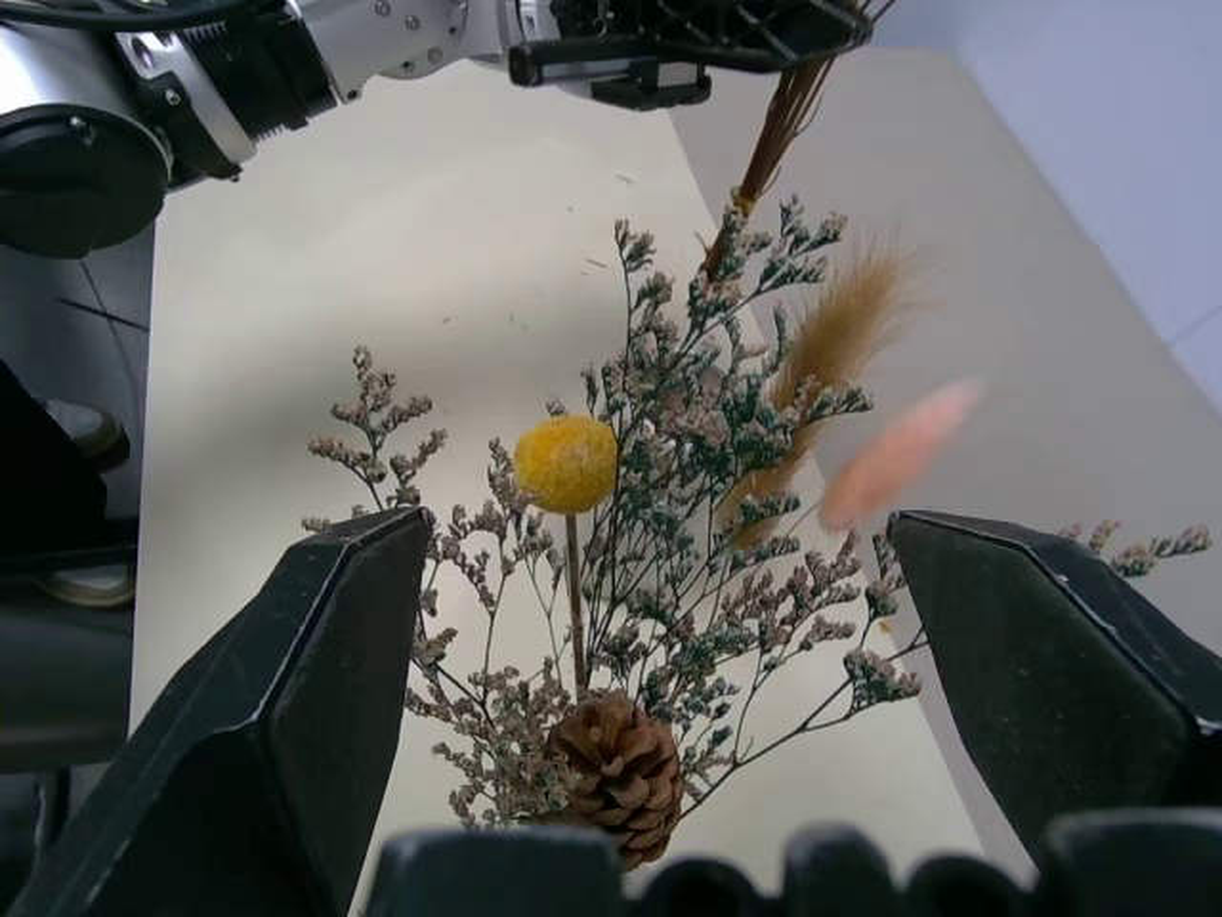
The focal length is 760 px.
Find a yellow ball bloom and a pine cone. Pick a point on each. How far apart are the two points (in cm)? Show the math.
Yellow ball bloom: at (566, 457), depth ≈ 16.1 cm
Pine cone: at (621, 753), depth ≈ 17.8 cm
Offset across the image ≈ 7.1 cm
Depth offset = 17.8 − 16.1 = 1.7 cm
Straight-line distance = √(offset across the image² + depth offset²) = √(7.1² + 1.7²) = 7.3 cm
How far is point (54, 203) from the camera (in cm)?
25.4
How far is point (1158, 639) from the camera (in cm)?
6.5
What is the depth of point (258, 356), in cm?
43.3
